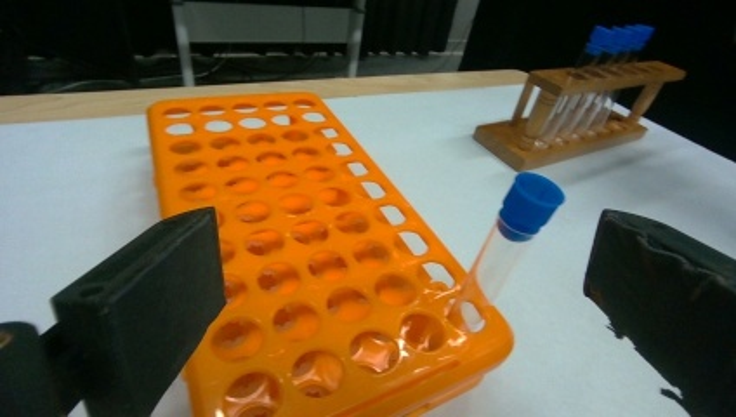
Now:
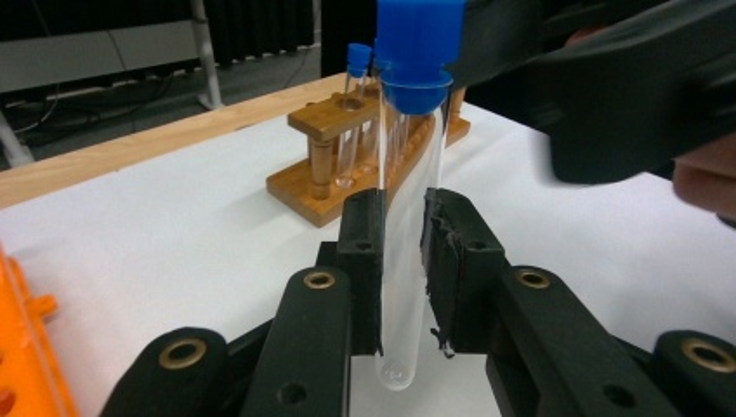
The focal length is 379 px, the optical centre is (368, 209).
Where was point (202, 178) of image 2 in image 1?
[419, 116]
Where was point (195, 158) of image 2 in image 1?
[410, 102]
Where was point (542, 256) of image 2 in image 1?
[722, 245]
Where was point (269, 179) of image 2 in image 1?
[479, 128]
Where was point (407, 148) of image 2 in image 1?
moved
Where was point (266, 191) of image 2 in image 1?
[471, 137]
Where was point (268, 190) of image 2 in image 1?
[473, 136]
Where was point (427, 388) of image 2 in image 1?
hidden
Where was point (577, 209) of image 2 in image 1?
out of view
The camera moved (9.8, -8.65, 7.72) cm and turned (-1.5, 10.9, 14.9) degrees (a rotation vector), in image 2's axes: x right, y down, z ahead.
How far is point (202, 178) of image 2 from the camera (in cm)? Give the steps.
Same point in image 1: (419, 116)
Lens distortion: small
Without the rotation = (419, 116) rotated by (1.5, -10.9, -14.9) degrees = (320, 105)
Parallax in x = 320 - 202 = 118 px
Pixels from centre = 320 - 368 = -48 px
Depth = (focal length * move right - pixels from centre * move ahead) / parallax = (379 * 9.8 - (-48) * 7.72) / 118 = (3714.2 - (-370.56)) / 118 = 4084.76 / 118 = 34.6 cm
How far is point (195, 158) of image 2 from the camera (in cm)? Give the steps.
Same point in image 1: (410, 102)
Lens distortion: small
Without the rotation = (410, 102) rotated by (1.5, -10.9, -14.9) degrees = (308, 93)
Parallax in x = 308 - 195 = 113 px
Pixels from centre = 308 - 368 = -60 px
Depth = (focal length * move right - pixels from centre * move ahead) / parallax = (379 * 9.8 - (-60) * 7.72) / 113 = (3714.2 - (-463.2)) / 113 = 4177.4 / 113 = 37.0 cm
